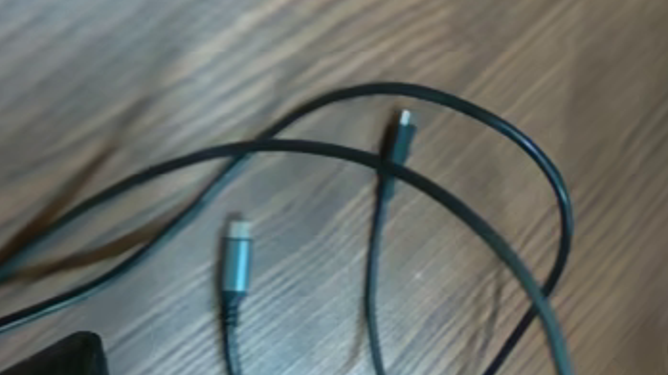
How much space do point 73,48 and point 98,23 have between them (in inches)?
0.48

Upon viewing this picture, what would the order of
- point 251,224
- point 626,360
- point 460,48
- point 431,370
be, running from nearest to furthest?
1. point 251,224
2. point 460,48
3. point 431,370
4. point 626,360

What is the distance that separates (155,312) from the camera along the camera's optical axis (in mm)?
254

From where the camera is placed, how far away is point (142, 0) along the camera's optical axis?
231 millimetres

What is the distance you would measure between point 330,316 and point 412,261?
0.046m

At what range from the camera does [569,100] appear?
1.019 feet

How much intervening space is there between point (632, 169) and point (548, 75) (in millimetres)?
82

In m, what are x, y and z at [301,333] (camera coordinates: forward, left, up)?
(0.279, 0.013, -0.064)

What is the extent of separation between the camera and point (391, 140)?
276 mm

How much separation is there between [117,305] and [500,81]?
0.636ft

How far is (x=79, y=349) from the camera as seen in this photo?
0.303 feet

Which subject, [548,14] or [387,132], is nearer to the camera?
[387,132]

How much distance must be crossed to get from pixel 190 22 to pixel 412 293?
156 millimetres

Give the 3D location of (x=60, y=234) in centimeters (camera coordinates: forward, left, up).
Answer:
(23.6, 9.8, -1.7)

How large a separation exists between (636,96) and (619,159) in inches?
1.43

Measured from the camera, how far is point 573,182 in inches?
12.62

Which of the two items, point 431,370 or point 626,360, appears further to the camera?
point 626,360

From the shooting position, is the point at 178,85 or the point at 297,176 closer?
the point at 178,85

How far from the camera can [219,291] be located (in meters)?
0.262

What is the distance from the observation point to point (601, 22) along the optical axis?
310 millimetres

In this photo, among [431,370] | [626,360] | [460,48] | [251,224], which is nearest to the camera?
[251,224]

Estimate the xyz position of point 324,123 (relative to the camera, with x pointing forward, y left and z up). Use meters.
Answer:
(0.264, 0.004, 0.027)

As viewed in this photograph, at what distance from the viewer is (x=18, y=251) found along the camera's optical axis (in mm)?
232
